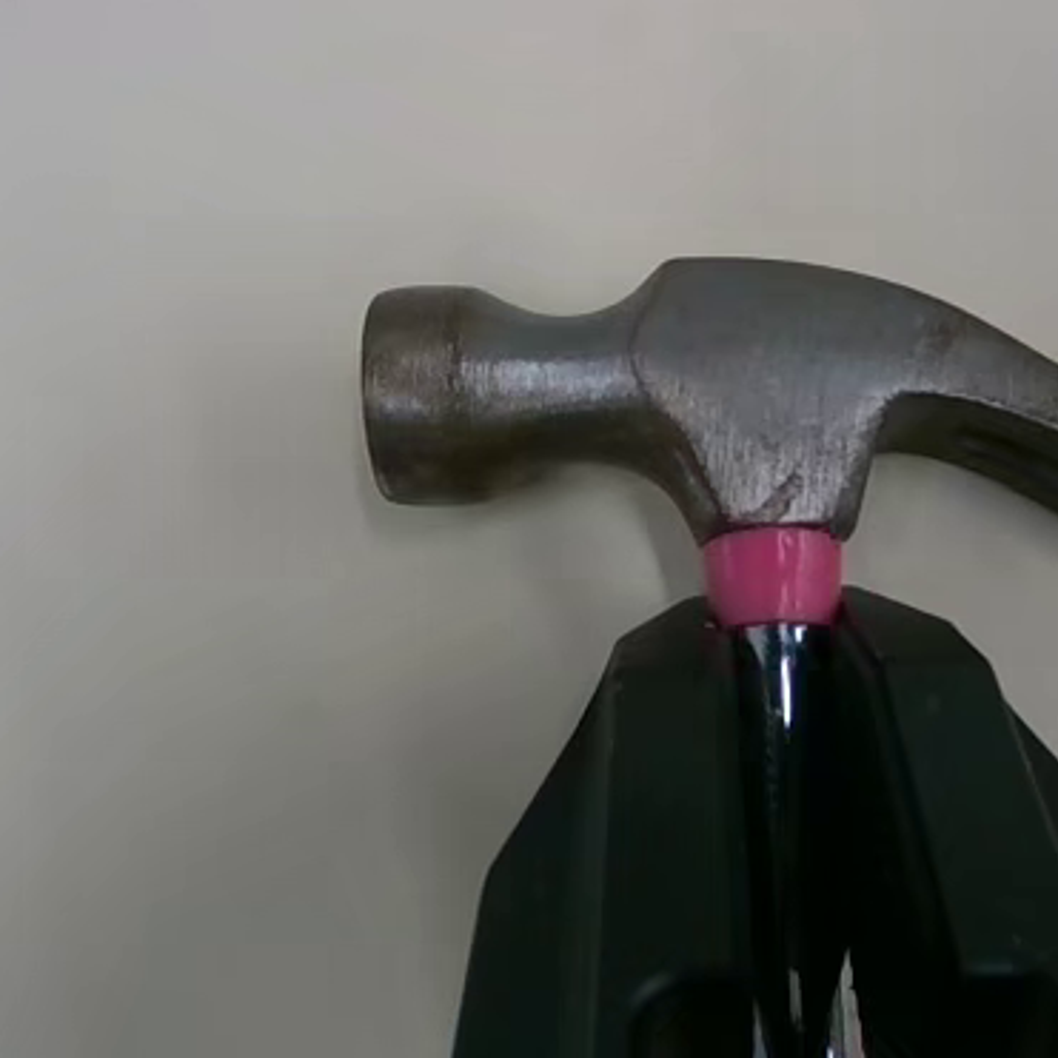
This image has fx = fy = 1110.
1. What gripper opening do I need for the pink handle? (Unit: inches)
0.4 inches
2. From this vantage point, how far off is the pink handle? (Unit: inches)
3.6 inches
